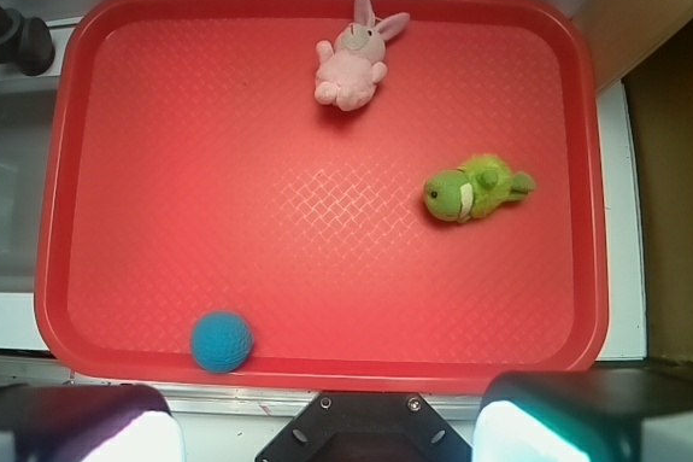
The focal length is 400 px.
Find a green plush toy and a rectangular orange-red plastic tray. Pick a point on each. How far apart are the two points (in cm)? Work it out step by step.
Green plush toy: pixel (473, 189), depth ≈ 27.8 cm
Rectangular orange-red plastic tray: pixel (163, 153), depth ≈ 30.3 cm
Offset in the image plane ≈ 23.1 cm
Depth offset = 30.3 - 27.8 = 2.5 cm
Straight-line distance = sqrt(offset in the image plane^2 + depth offset^2) = sqrt(23.1^2 + 2.5^2) = 23.2 cm
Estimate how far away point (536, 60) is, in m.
0.306
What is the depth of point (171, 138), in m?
0.304
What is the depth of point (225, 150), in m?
0.303
